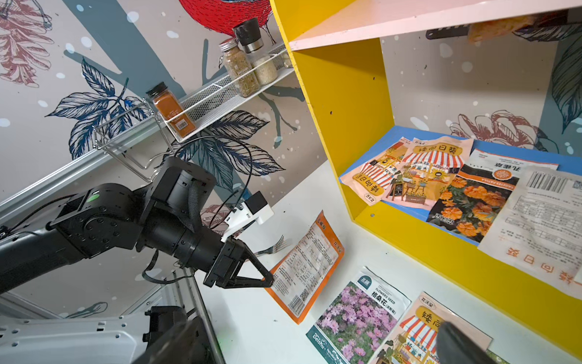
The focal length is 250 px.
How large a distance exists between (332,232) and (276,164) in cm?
41.8

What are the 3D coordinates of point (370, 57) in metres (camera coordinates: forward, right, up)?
(0.493, 0.161, 0.231)

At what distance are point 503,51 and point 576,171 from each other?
283 mm

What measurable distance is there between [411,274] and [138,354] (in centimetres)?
48.6

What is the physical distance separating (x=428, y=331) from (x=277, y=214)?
1.602 ft

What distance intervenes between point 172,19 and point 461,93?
0.706 m

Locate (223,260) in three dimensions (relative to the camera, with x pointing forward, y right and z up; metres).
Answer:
(0.357, -0.094, -0.104)

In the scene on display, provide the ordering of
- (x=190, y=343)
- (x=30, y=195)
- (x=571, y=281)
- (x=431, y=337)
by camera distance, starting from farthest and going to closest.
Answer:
1. (x=30, y=195)
2. (x=431, y=337)
3. (x=571, y=281)
4. (x=190, y=343)

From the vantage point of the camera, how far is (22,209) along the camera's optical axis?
548 millimetres

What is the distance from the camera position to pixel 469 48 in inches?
20.48

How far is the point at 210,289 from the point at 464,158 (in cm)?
64.7

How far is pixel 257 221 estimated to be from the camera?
0.409 metres

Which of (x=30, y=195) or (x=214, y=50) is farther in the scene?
(x=214, y=50)

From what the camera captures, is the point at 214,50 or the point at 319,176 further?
the point at 319,176

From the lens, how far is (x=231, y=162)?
776mm

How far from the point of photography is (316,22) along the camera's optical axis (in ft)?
1.325

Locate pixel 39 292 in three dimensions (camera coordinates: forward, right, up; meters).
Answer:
(0.633, -0.595, -0.248)

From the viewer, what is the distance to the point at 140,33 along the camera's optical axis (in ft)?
1.939

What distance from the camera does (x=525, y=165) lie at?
355 mm

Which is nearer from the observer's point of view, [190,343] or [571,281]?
[190,343]

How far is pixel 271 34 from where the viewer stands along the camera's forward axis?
72.6cm

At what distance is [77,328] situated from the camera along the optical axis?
1.287 feet

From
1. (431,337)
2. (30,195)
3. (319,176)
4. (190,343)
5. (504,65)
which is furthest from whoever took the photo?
(319,176)
